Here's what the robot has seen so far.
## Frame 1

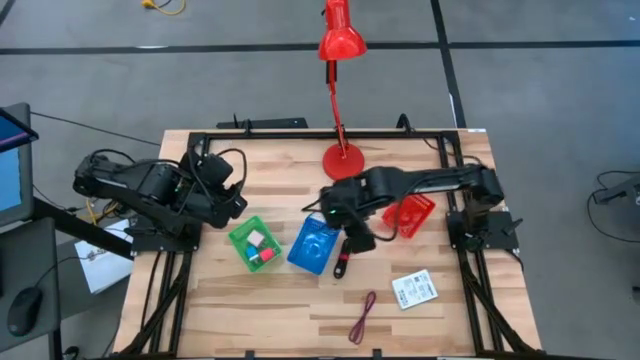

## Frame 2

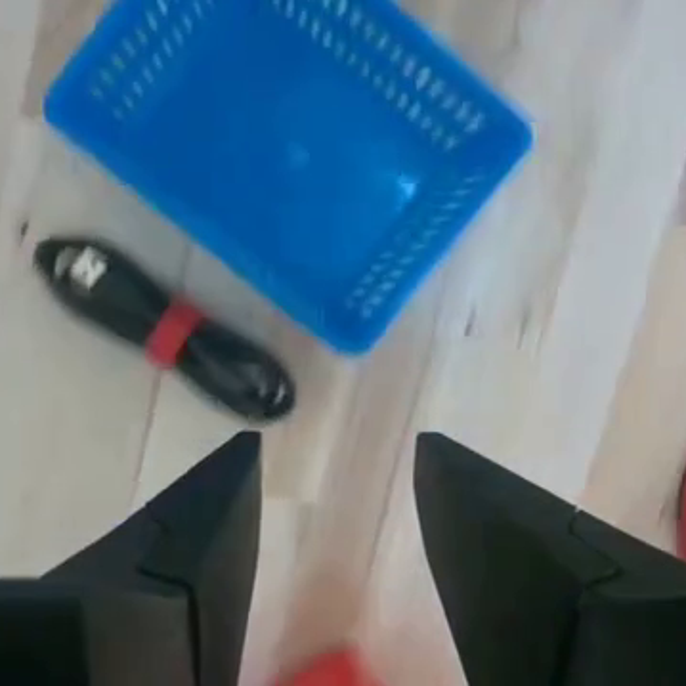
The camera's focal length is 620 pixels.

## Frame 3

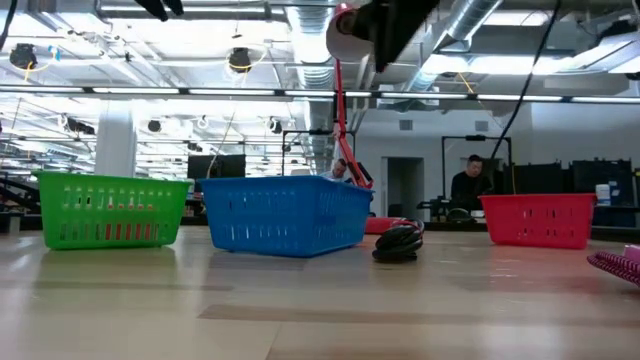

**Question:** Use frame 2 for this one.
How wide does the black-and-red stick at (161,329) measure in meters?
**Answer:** The width across the black-and-red stick at (161,329) works out to 0.030 m.

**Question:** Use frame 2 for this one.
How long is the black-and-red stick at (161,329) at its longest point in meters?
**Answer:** Based on the photo, the length of the black-and-red stick at (161,329) is estimated at 0.133 m.

